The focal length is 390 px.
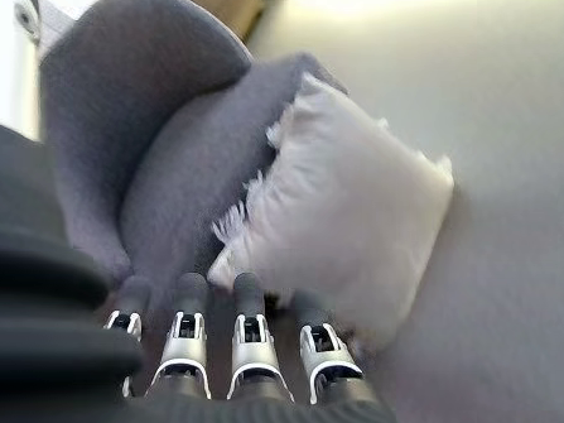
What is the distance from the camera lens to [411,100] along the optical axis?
3.600ft

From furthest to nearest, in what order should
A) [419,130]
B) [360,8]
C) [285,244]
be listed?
[360,8]
[419,130]
[285,244]

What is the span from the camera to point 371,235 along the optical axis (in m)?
0.71

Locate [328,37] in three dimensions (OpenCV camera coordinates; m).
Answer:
(0.160, -0.642, 1.515)

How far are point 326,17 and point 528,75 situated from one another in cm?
88.6

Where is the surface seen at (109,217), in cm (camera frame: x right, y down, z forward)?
(-47.5, 1.7, 102.2)

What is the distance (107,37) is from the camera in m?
1.00

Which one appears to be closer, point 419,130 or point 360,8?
point 419,130

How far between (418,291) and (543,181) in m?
0.28

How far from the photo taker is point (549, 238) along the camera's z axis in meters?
0.75

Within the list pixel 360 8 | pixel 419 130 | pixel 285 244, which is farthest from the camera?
pixel 360 8

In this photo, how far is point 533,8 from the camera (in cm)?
99.3

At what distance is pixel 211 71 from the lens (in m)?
0.96

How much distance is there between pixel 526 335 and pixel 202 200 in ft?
1.85

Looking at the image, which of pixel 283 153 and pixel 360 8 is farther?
pixel 360 8

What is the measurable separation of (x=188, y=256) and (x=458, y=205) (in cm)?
54.4

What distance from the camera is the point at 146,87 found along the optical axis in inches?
43.08

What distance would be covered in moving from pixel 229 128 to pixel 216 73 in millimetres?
221

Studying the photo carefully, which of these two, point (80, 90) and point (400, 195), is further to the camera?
point (80, 90)

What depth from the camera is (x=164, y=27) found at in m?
0.90

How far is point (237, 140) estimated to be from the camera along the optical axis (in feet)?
2.60

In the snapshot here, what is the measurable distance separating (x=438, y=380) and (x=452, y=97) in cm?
62.5

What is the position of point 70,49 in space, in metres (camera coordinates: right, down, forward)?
(-0.599, -0.461, 1.036)
